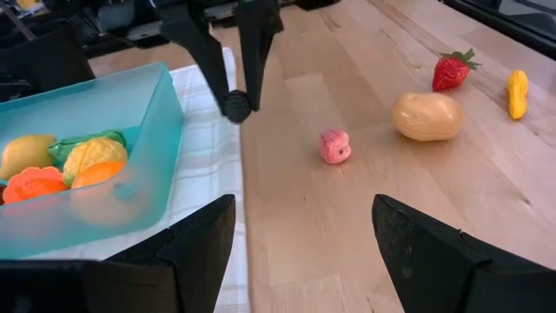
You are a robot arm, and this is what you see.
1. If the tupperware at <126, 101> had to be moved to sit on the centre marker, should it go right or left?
Right.
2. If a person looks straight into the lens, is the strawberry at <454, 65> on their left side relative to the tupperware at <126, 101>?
Yes.
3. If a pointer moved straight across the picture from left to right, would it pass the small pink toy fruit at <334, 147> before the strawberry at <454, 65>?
Yes.
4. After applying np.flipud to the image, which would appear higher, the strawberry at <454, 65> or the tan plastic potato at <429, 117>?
The tan plastic potato.
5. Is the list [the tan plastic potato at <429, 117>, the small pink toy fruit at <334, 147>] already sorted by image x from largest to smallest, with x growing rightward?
Yes.
